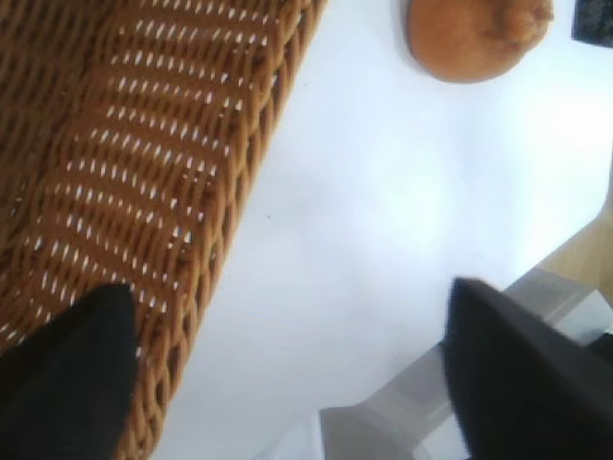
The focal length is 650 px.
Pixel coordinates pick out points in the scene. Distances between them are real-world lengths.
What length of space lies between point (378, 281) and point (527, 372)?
0.370 meters

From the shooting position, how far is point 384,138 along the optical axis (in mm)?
420

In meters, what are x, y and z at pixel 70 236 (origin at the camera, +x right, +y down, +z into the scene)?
(-0.088, 0.002, 0.243)

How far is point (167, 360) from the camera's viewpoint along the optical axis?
217 millimetres

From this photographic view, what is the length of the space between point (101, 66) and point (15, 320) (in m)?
0.102

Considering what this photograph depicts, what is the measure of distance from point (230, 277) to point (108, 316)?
25.7 centimetres

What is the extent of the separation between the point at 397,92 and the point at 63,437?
35.8 centimetres

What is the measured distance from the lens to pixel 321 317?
0.427m

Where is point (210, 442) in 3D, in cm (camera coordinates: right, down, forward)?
(-5.6, 12.3, 38.8)

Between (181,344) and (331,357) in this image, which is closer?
(181,344)

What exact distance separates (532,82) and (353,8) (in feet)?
0.737

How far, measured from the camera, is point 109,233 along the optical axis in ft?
0.768

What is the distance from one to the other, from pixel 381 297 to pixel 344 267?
0.053 metres

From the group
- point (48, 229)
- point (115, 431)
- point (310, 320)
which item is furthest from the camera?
point (310, 320)

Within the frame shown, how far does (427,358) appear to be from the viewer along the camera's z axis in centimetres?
53.7

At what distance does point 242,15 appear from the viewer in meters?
0.223

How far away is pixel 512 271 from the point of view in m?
0.596

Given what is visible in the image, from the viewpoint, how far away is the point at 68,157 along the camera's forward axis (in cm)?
24.8

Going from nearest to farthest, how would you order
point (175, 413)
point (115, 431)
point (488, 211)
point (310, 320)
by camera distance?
point (115, 431), point (175, 413), point (310, 320), point (488, 211)

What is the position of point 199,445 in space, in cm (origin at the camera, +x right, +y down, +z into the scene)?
(-6.1, 12.3, 38.1)

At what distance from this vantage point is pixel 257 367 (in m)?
0.398

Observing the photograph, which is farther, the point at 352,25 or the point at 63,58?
the point at 352,25

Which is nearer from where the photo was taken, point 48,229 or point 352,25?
point 48,229
